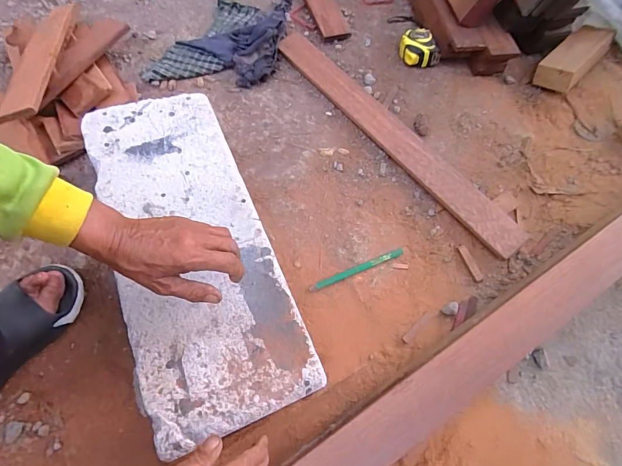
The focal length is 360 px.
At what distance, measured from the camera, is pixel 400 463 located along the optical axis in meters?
0.456

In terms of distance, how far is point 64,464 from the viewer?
1.556 ft

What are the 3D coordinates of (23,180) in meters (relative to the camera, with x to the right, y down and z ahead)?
(-0.230, -0.042, 0.288)

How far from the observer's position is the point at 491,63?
74.5cm

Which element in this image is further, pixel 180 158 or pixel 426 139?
pixel 426 139

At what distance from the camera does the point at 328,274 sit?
57.8 centimetres

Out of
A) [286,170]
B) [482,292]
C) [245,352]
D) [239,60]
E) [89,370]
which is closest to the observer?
[245,352]

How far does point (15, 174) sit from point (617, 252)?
737 millimetres

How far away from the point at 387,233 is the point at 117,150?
1.464 feet

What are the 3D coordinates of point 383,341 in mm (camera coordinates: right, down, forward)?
(108, 162, 539)

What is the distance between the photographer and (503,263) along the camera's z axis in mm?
605

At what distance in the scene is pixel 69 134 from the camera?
2.029 feet

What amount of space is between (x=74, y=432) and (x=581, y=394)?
712 mm

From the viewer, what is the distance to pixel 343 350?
0.523m

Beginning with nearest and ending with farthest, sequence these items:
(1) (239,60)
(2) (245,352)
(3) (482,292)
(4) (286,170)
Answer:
(2) (245,352) < (3) (482,292) < (4) (286,170) < (1) (239,60)

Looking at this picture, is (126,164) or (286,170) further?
(286,170)

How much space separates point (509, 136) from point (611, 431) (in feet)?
1.678

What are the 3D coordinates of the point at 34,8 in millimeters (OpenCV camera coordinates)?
(-615, -499, 799)

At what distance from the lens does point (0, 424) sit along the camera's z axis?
1.585 ft

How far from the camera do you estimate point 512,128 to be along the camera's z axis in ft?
2.352

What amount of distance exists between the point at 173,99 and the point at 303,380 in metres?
0.471

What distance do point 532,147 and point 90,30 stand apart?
91.6cm

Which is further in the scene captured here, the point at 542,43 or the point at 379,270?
the point at 542,43
